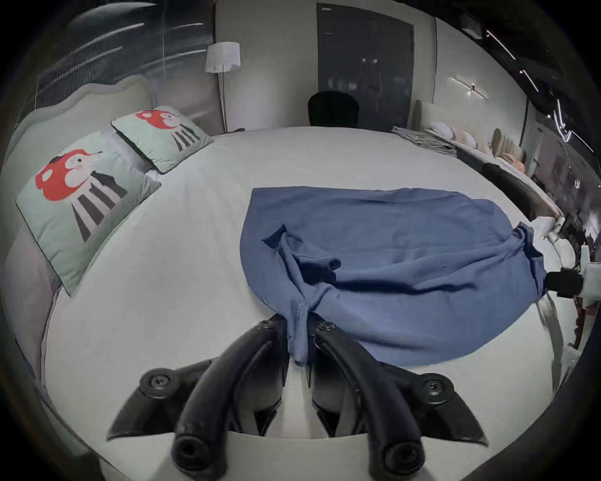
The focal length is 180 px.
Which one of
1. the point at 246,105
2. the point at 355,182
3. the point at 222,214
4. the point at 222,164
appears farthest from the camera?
the point at 246,105

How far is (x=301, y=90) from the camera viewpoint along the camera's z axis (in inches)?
71.75

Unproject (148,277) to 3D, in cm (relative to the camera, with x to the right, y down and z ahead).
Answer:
(-22.6, 5.6, 19.6)

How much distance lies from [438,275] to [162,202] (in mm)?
559

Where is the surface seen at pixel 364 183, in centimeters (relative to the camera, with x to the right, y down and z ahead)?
(14.3, -12.7, 36.9)

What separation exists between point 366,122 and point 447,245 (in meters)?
2.72

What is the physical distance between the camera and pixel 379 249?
215 millimetres

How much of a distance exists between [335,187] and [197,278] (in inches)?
11.72

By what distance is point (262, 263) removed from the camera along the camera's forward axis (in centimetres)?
19.3

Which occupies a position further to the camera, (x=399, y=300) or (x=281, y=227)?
(x=281, y=227)

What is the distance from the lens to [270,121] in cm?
207.0

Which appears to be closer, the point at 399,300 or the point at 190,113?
the point at 399,300

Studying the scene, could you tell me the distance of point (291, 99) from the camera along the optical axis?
189.2cm

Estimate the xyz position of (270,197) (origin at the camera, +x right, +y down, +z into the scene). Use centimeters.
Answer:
(-5.7, -7.9, 32.0)

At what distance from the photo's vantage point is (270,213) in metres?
0.29

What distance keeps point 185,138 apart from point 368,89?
2.51 m

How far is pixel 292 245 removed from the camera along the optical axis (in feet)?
0.71

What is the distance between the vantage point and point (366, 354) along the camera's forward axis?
0.211ft

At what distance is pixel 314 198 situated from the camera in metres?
0.31

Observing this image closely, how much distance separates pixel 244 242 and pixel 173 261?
0.382 ft

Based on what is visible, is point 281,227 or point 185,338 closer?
point 185,338

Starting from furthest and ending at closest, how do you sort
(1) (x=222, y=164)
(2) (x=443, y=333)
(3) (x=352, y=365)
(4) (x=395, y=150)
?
1. (4) (x=395, y=150)
2. (1) (x=222, y=164)
3. (2) (x=443, y=333)
4. (3) (x=352, y=365)

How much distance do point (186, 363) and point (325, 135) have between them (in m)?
0.90
